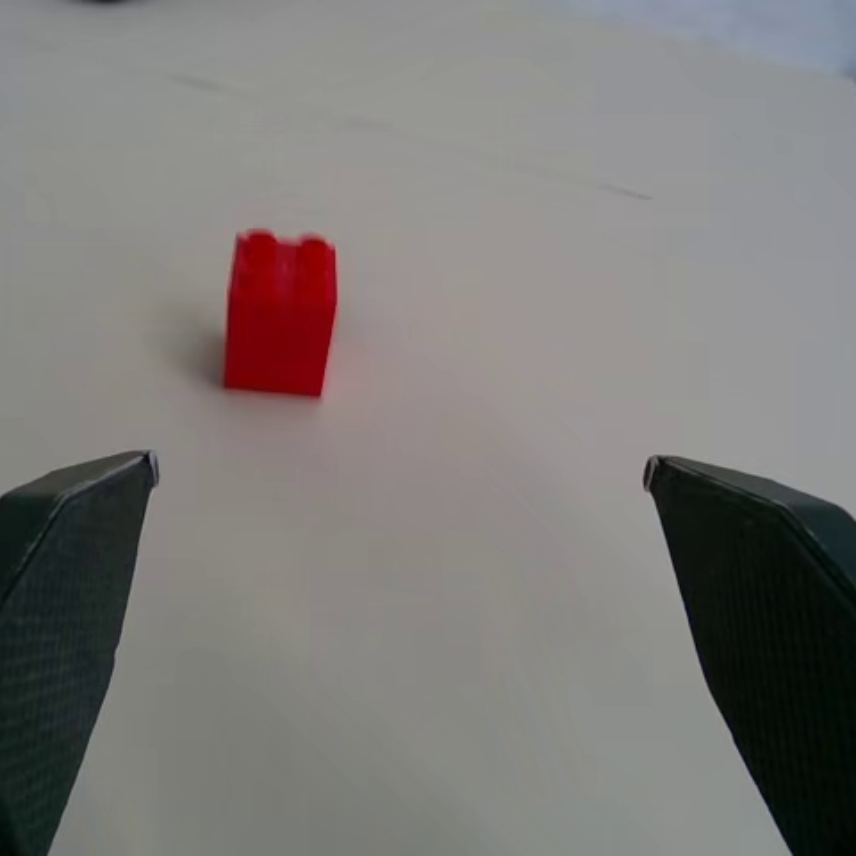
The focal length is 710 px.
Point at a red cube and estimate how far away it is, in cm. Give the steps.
Position in the image: (282, 289)
Endpoints: (273, 390), (288, 241)
Size in pixels = sqrt((288 - 273)^2 + (390 - 241)^2) = 150 px
Physical size ≈ 4.6 cm
Distance from the camera = focal length * physical size / size in pixels = 710 * 4.6 / 150 = 21.8 cm
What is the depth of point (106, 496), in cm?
8.1
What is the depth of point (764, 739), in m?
0.071
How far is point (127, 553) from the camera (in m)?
0.089
